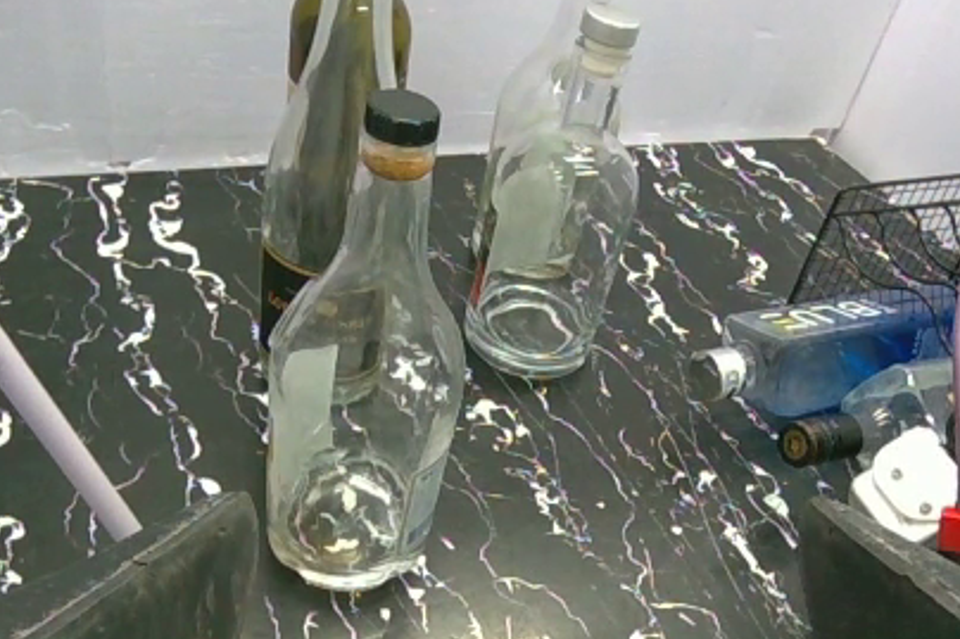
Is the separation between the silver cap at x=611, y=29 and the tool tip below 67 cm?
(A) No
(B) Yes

(B) Yes

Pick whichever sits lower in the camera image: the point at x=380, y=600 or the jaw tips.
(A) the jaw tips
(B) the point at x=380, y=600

(B) the point at x=380, y=600

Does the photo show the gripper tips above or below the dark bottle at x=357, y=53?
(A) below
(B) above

(A) below

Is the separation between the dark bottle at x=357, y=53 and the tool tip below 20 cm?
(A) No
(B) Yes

(A) No

